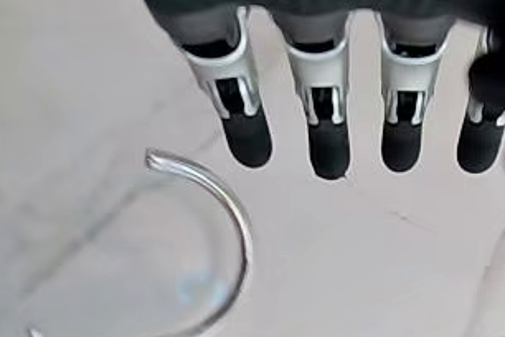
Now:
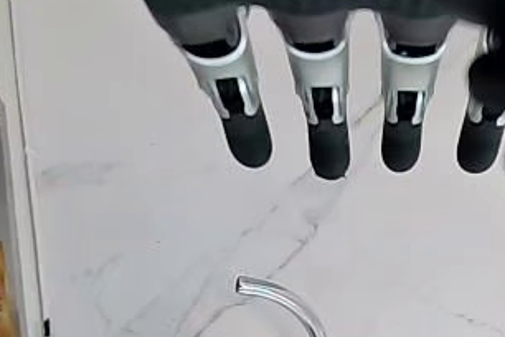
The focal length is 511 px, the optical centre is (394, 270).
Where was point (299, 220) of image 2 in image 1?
hidden
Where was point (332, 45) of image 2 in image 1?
on the gripper
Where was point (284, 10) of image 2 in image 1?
on the gripper
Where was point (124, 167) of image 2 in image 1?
[8, 16]
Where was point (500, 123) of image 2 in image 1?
on the gripper
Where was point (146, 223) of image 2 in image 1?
[39, 86]
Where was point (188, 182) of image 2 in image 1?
[89, 40]
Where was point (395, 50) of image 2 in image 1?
on the gripper
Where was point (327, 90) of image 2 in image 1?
on the gripper
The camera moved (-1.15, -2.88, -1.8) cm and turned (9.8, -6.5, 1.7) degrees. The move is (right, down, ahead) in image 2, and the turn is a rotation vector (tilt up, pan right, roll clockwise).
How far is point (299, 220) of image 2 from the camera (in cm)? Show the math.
Match in image 1: hidden, so can't triangulate
Depth: about 69.7 cm
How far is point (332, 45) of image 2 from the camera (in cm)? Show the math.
Match in image 1: it moves with the camera, so can't triangulate
Depth: about 14.0 cm
